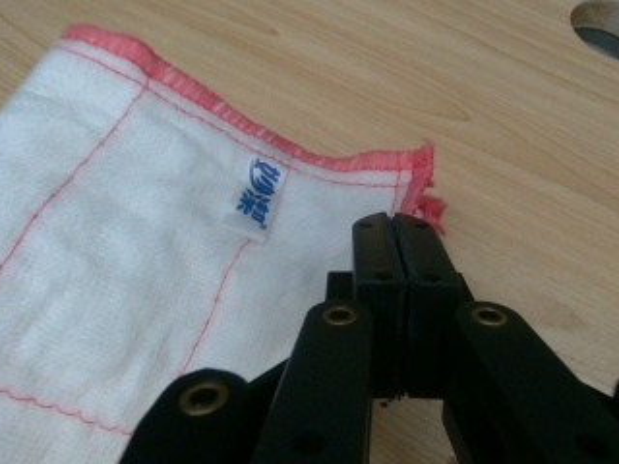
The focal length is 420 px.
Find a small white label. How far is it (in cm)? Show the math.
Location: (250, 217)
Edges: (236, 188), (277, 206)
Span in pixels = √((277 - 236)² + (206 - 188)²) = 45 px
Physical span ≈ 1.6 cm
Distance = focal length · physical span / span in pixels = 420 · 1.6 / 45 = 14.9 cm
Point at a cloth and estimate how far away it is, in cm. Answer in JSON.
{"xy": [153, 232], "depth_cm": 13.0}
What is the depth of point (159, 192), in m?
0.139
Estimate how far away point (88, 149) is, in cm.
14.0
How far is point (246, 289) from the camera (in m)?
0.126
